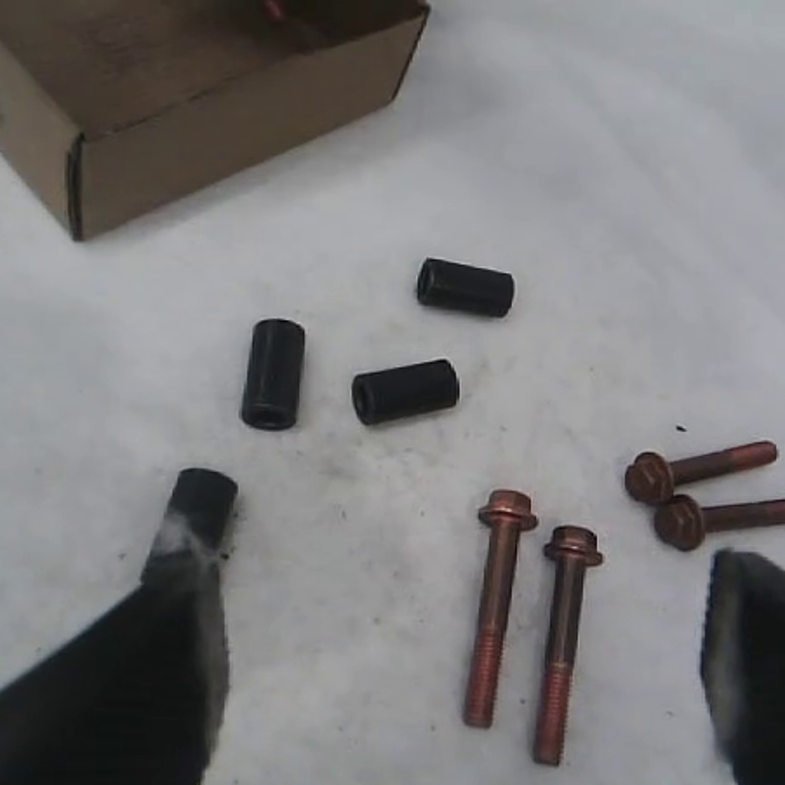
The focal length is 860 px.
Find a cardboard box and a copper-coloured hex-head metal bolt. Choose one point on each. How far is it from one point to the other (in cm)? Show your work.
Cardboard box: pixel (120, 105), depth ≈ 31.3 cm
Copper-coloured hex-head metal bolt: pixel (573, 547), depth ≈ 28.7 cm
Gap in the image plane ≈ 22.3 cm
Depth gap = 31.3 − 28.7 = 2.6 cm
Distance = √(gap in the image plane² + depth gap²) = √(22.3² + 2.6²) = 22.5 cm
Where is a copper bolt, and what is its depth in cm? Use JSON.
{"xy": [655, 477], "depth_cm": 31.1}
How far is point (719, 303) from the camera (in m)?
0.383
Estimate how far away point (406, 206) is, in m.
0.345
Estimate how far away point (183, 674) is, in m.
0.103
